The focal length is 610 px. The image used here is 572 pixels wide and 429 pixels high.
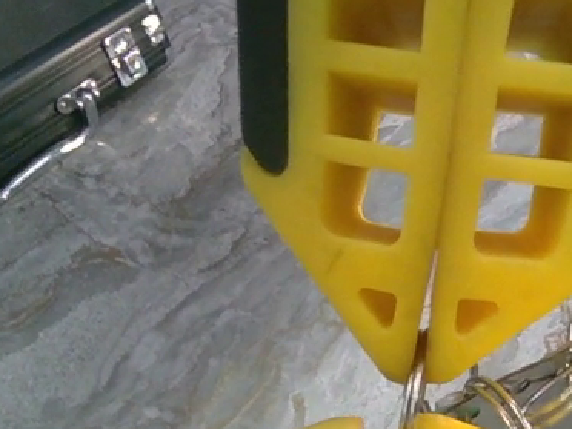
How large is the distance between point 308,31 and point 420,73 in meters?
0.01

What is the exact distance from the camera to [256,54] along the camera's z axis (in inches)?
2.84

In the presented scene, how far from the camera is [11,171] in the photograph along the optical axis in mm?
443

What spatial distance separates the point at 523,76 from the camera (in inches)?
2.51

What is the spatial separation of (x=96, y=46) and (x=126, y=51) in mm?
25

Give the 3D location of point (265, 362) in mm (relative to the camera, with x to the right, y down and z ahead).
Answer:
(-10, 73, 303)

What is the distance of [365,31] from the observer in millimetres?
80

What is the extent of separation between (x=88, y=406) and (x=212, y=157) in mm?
191

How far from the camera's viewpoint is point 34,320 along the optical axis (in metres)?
0.36

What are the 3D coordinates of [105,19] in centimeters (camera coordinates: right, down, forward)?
(-13.3, -14.6, 47.6)

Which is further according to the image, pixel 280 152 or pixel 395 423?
pixel 395 423

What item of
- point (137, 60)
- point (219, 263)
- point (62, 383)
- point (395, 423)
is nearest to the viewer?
point (395, 423)

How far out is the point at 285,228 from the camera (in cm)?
8.0

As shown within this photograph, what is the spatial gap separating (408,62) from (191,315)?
0.28 meters

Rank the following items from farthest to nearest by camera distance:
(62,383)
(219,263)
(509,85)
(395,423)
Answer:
(219,263), (62,383), (395,423), (509,85)

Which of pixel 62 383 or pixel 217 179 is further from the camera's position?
pixel 217 179

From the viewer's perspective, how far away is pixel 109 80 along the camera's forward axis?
48.5 cm

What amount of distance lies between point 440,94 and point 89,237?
360mm

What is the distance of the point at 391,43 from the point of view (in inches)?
3.41

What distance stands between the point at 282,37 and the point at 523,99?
29mm

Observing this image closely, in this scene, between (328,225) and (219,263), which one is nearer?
(328,225)

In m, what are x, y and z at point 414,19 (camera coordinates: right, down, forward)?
(0.017, -0.026, 0.078)

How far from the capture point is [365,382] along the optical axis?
282 millimetres
